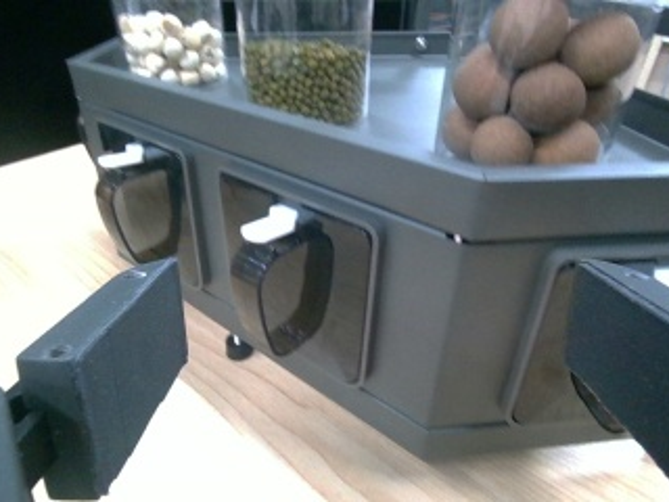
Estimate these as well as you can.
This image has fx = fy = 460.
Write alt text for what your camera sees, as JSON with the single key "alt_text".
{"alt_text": "A grey dispenser with dark-handled fronts on a wooden surface, topped by clear containers of pale, green and brown items, seen between two dark gripper fingers."}

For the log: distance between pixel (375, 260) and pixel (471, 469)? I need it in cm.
14.7 centimeters

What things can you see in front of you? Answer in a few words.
Grey dispenser, dark handles with white tabs, clear filled containers, wooden surface

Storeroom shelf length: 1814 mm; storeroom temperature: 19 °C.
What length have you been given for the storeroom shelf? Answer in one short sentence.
The storeroom shelf is 1814 mm long.

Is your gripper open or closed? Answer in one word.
Open

